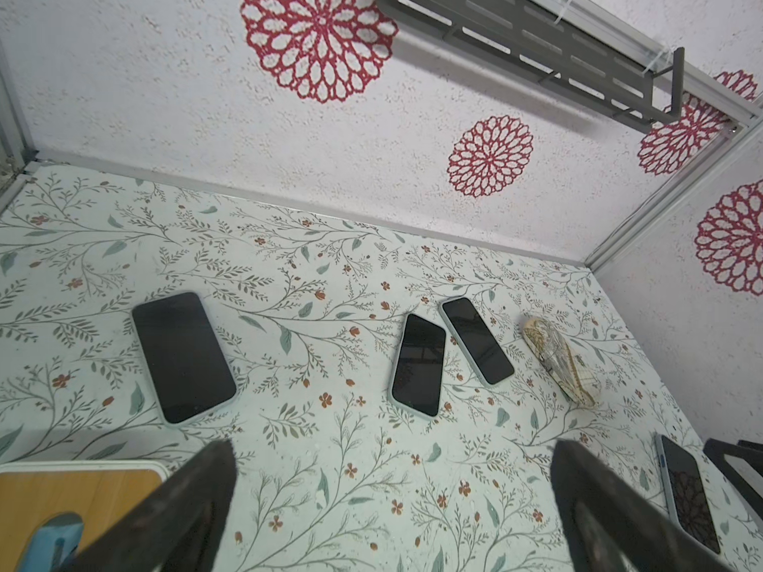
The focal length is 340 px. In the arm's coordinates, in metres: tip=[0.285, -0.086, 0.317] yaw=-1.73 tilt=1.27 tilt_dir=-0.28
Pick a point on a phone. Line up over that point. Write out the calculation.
Phone: pixel (189, 371)
Spot straight below the gripper: (269, 569)
Gap right in the picture ≈ -0.121 m
Gap up in the picture ≈ 0.149 m
Picture right, in the arm's axes = (cos(yaw), sin(yaw)) = (cos(-1.73), sin(-1.73)) = (-0.159, -0.987)
Picture up, in the arm's axes = (-sin(yaw), cos(yaw)) = (0.987, -0.159)
Move = gap right × picture right + gap up × picture up = -0.121 × (-0.159, -0.987) + 0.149 × (0.987, -0.159) = (0.166, 0.096) m
New position = tip + move = (0.285, -0.086) + (0.166, 0.096) = (0.451, 0.010) m
Distance to move = √(0.166² + 0.096²) = 0.192 m
Lined up before moving (within 0.02 m)? 0.192 ≥ 0.02, so no
